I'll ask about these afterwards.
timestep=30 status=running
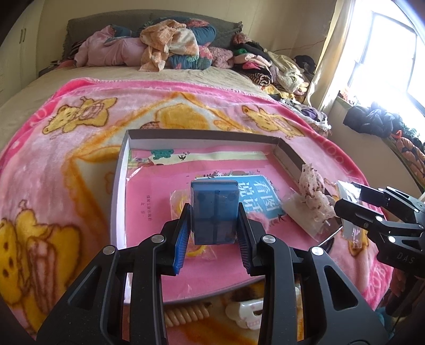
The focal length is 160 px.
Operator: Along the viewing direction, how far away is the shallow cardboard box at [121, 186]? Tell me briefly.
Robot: Depth: 16.6 cm.
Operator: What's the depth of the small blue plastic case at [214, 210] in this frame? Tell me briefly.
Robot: 9.8 cm.
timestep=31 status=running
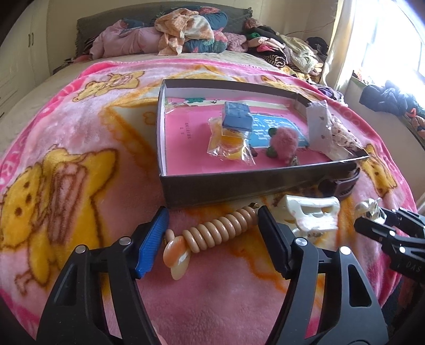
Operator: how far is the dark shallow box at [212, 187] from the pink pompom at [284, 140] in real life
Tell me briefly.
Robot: Best guess: 10.3 cm.
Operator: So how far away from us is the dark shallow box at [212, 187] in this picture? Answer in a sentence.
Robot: Its depth is about 11.2 cm.
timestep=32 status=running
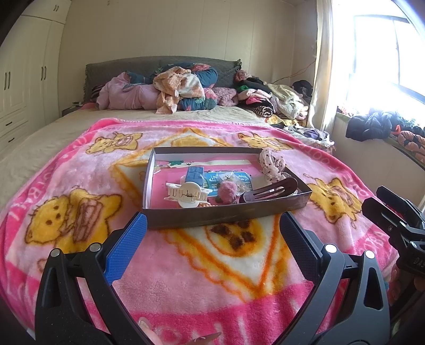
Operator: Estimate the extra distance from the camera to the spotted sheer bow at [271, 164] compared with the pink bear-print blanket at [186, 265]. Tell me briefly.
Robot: Approximately 14.6 cm.
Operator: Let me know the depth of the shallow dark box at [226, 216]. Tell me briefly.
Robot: Roughly 23.3 cm from the viewpoint.
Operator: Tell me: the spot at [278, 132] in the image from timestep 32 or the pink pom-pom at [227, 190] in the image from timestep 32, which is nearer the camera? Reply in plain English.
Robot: Should be the pink pom-pom at [227, 190] in the image from timestep 32.
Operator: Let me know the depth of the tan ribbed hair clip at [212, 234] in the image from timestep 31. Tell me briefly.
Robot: 10.2 cm.
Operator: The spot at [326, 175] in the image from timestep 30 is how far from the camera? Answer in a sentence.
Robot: I'd say 33.7 cm.
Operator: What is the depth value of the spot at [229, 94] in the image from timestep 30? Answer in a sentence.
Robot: It's 61.2 cm away.
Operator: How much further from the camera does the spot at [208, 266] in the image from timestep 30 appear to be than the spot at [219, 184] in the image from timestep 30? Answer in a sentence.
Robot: The spot at [208, 266] in the image from timestep 30 is 3.9 cm farther back.
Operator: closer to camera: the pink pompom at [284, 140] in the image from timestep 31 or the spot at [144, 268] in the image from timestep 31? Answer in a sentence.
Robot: The nearer one is the spot at [144, 268] in the image from timestep 31.
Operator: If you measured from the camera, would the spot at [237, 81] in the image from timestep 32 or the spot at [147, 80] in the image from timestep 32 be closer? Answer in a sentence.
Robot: I'd say the spot at [147, 80] in the image from timestep 32.
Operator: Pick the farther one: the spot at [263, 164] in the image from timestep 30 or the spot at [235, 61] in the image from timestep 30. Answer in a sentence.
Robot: I think the spot at [235, 61] in the image from timestep 30.
